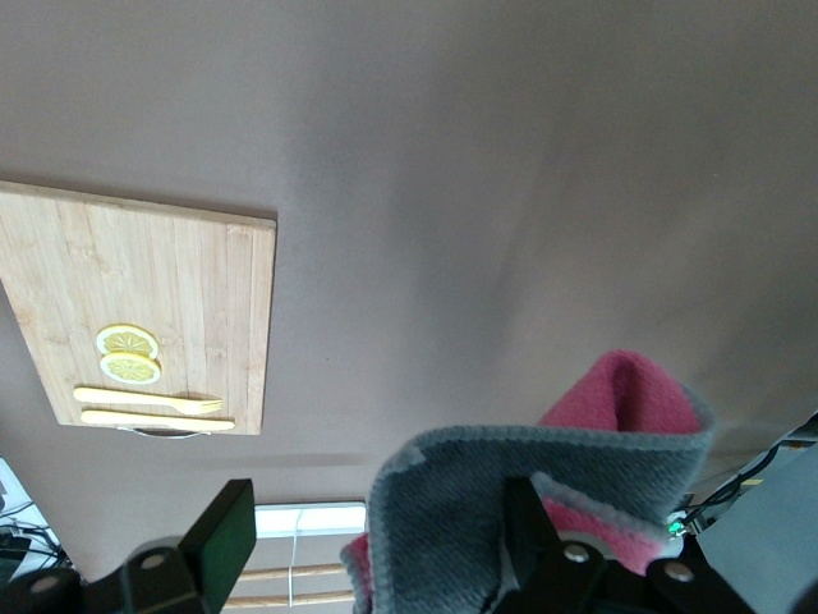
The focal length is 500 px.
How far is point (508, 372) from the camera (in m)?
0.640
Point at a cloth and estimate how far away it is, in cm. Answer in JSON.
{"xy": [611, 459], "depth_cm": 15.7}
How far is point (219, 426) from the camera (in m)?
0.633
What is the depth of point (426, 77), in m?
0.379
